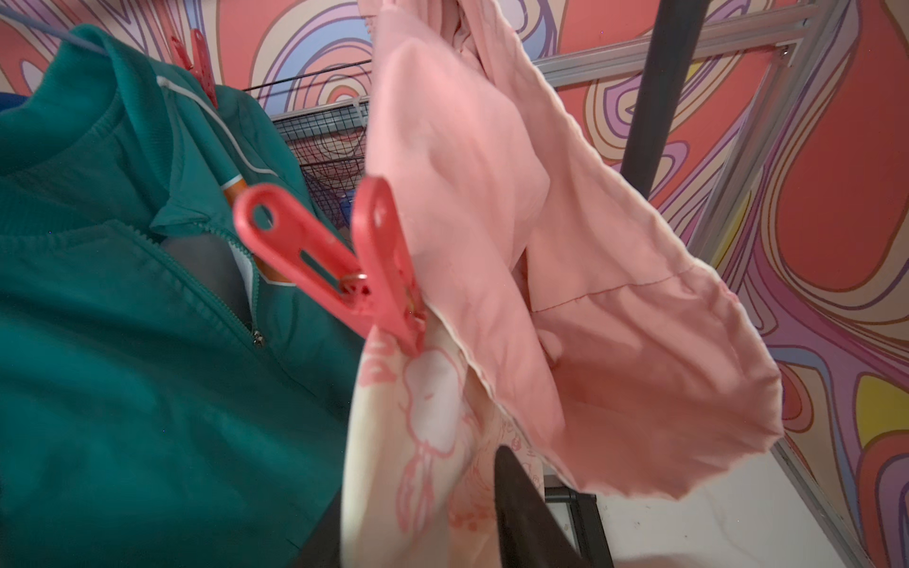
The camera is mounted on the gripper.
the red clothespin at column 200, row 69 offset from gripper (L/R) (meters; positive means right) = -0.197
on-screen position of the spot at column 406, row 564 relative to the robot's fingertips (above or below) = below
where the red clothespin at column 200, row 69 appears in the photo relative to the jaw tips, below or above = above
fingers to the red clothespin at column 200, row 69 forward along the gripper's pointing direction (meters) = 0.240
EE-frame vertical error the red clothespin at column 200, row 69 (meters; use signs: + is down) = -0.118
